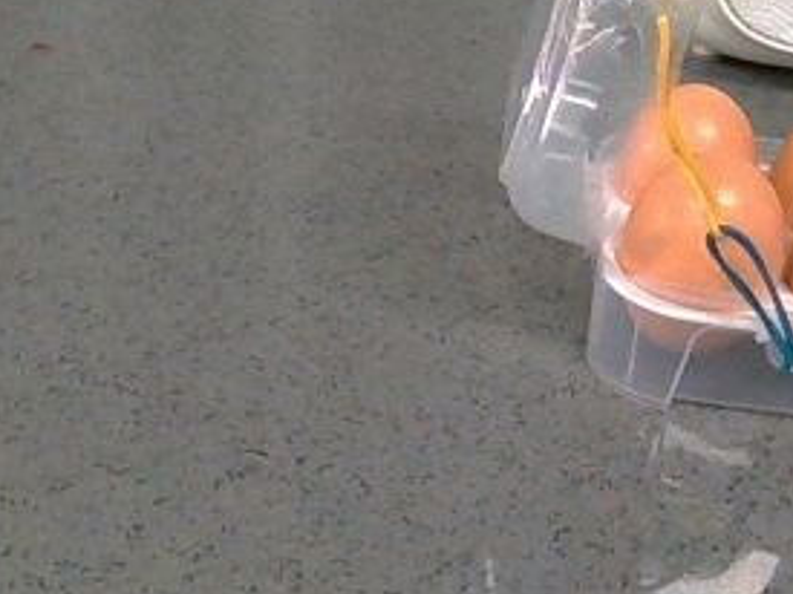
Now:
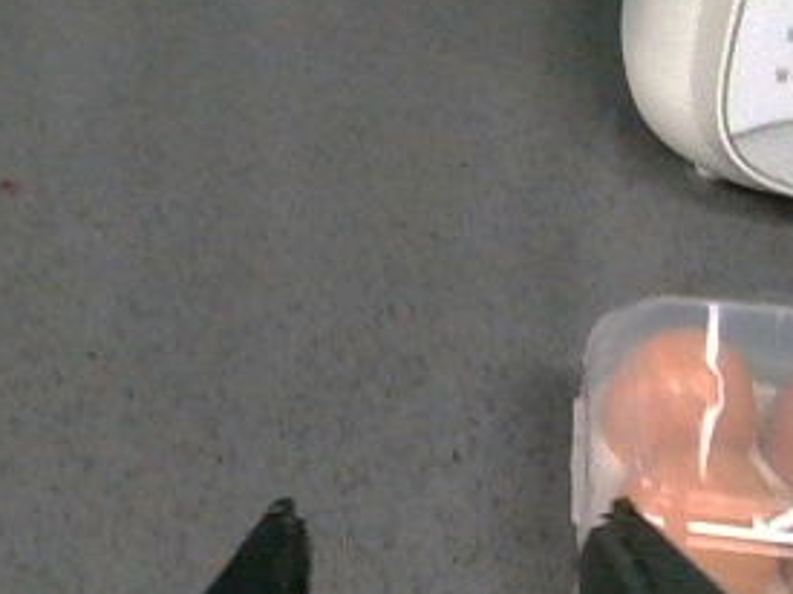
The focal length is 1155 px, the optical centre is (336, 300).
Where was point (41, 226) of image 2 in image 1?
[73, 77]
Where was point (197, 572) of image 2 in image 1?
[233, 311]
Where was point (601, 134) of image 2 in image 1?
hidden
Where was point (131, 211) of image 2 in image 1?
[157, 68]
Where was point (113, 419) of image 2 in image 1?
[148, 208]
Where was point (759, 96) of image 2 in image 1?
out of view
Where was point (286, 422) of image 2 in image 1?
[313, 212]
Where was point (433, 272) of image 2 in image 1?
[447, 114]
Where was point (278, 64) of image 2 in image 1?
out of view
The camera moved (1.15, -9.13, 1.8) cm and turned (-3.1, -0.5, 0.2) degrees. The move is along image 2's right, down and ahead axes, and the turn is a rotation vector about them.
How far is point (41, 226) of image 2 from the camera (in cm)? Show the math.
In image 1: (73, 77)
Lens distortion: small
With the camera's turn undone = (73, 77) rotated by (3.1, 0.5, -0.2) degrees = (80, 13)
Parallax in y = 13 − 226 = -213 px
Pixels from centre = 13 − 300 = -287 px
Depth = (focal length × move down − pixels from centre × move ahead) / parallax = (1155 × (-9.13) − (-287) × 1.8) / (-213) = (-10545.15 − (-516.6)) / (-213) = -10028.55 / (-213) = 47.1 cm
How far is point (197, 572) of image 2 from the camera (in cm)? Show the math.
In image 1: (233, 311)
Lens distortion: small
With the camera's turn undone = (233, 311) rotated by (3.1, 0.5, -0.2) degrees = (243, 249)
Parallax in y = 249 − 572 = -323 px
Pixels from centre = 249 − 300 = -51 px
Depth = (focal length × move down − pixels from centre × move ahead) / parallax = (1155 × (-9.13) − (-51) × 1.8) / (-323) = (-10545.15 − (-91.8)) / (-323) = -10453.35 / (-323) = 32.4 cm
